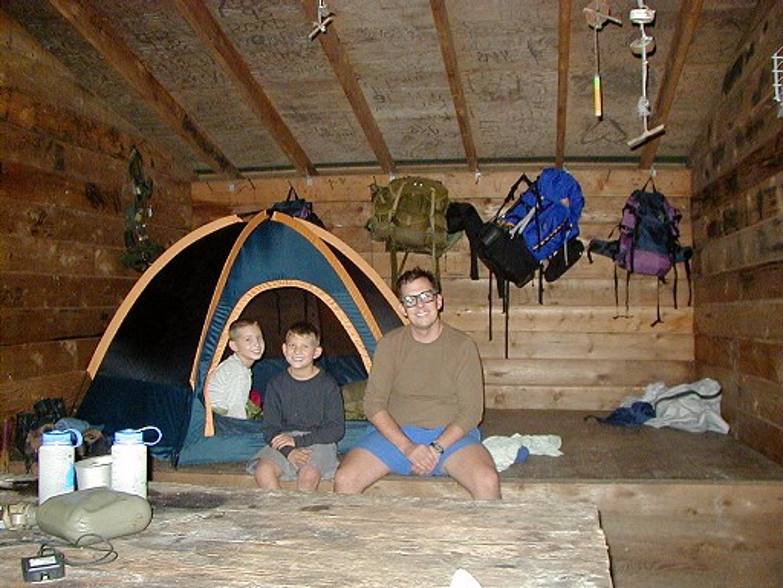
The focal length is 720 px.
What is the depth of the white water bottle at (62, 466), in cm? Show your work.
Edge pixels: (58, 429), (58, 495)
Real span ≈ 16.8 cm
Apparent span = 495 − 429 = 66 px
Distance = focal length × real span / apparent span = 720 × 16.8 / 66 = 183.3 cm
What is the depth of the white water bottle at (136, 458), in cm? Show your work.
Edge pixels: (149, 425), (132, 494)
Real span ≈ 17.9 cm
Apparent span = √((149 − 132)² + (494 − 425)²) = 71 px
Distance = focal length × real span / apparent span = 720 × 17.9 / 71 = 181.5 cm
